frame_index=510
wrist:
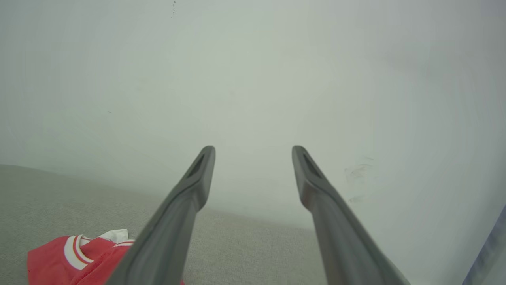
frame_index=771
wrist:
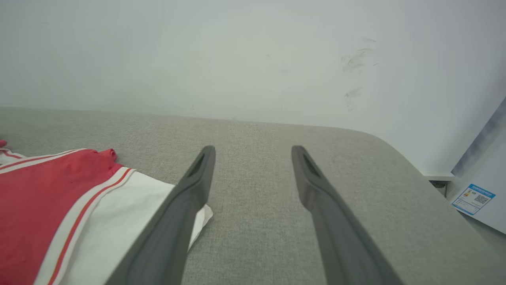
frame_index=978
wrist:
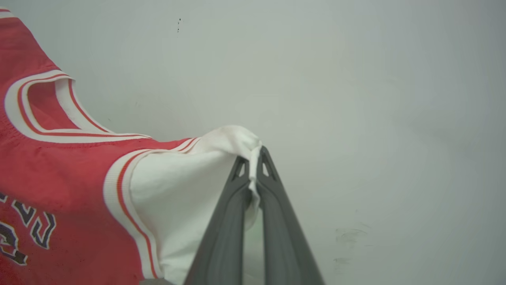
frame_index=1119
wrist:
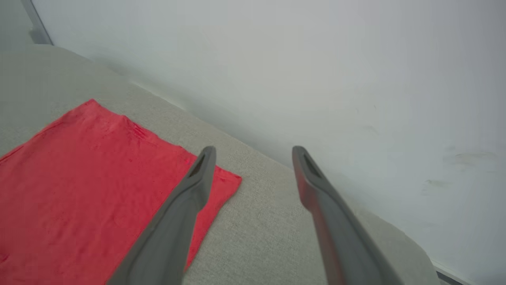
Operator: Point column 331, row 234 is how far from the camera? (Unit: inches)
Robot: around 2.5 in
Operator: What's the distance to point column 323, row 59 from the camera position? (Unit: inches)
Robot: around 15.1 in
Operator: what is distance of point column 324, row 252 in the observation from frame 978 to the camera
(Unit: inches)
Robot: around 23.2 in
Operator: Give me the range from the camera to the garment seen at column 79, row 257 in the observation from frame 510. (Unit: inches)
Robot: around 9.8 in
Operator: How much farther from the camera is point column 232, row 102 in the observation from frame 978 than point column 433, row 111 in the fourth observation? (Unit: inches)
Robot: 7.1 in
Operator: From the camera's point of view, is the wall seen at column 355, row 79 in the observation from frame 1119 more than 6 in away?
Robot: yes
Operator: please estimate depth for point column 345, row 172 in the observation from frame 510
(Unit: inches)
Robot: around 24.3 in
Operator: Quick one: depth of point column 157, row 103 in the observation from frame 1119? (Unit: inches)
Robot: around 17.2 in
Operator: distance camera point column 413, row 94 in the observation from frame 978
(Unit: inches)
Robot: around 17.1 in
